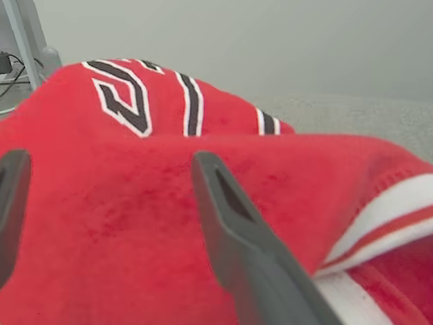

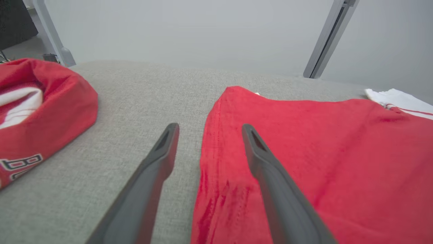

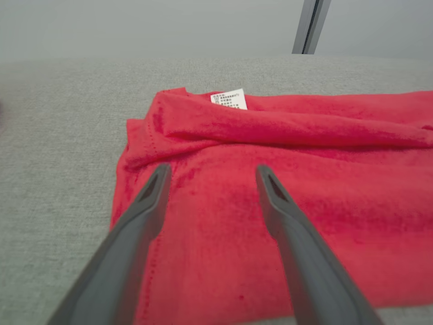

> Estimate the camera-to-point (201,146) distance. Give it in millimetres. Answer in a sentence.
The distance from the camera to point (201,146) is 151 millimetres.
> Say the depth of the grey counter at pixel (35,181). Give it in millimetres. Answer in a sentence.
The estimated depth of the grey counter at pixel (35,181) from the camera is 141 millimetres.
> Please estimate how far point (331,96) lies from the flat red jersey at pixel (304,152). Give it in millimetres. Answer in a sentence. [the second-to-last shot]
distance from point (331,96) to the flat red jersey at pixel (304,152) is roughly 148 millimetres
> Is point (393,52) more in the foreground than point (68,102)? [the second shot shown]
No
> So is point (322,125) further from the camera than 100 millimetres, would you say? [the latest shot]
Yes
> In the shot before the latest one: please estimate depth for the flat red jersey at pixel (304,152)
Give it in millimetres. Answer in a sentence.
Seen from the camera, the flat red jersey at pixel (304,152) lies at a depth of 164 millimetres.
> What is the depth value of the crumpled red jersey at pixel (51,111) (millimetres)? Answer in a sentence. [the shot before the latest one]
Along the camera's viewing axis, the crumpled red jersey at pixel (51,111) is 139 millimetres out.
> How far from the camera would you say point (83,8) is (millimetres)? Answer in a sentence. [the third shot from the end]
In camera coordinates, point (83,8) has a depth of 710 millimetres.
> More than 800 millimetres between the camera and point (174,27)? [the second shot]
No
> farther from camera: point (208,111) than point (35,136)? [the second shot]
Yes
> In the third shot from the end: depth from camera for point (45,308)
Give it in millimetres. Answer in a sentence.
From the lens, point (45,308) is about 120 millimetres away.
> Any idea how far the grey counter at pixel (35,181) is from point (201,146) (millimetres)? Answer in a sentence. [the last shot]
Taking depth into account, the grey counter at pixel (35,181) and point (201,146) are 110 millimetres apart.
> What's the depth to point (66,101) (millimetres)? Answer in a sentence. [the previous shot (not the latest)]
Point (66,101) has a depth from the camera of 150 millimetres.
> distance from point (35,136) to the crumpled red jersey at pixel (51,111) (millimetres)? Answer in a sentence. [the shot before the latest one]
Measured point to point, point (35,136) and the crumpled red jersey at pixel (51,111) are 23 millimetres apart.
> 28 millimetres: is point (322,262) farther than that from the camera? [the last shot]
Yes
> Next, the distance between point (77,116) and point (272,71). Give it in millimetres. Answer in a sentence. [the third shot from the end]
The vector from point (77,116) to point (272,71) has a length of 572 millimetres.
